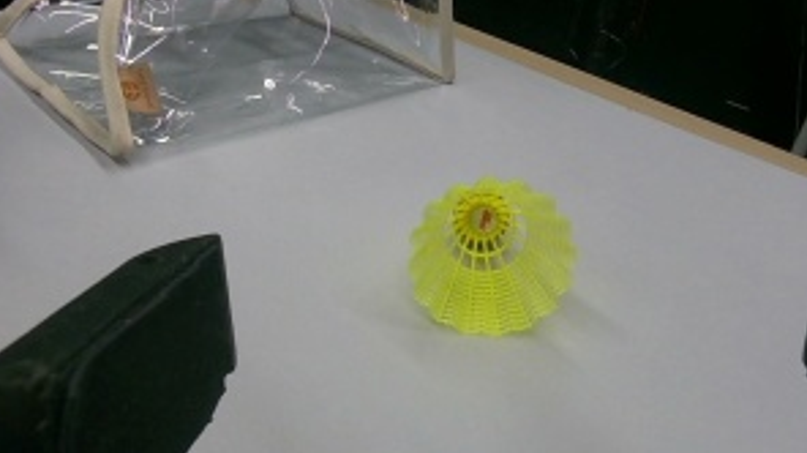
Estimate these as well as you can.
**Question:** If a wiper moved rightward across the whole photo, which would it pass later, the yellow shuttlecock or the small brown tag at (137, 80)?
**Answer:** the yellow shuttlecock

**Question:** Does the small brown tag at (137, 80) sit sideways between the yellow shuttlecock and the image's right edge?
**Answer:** no

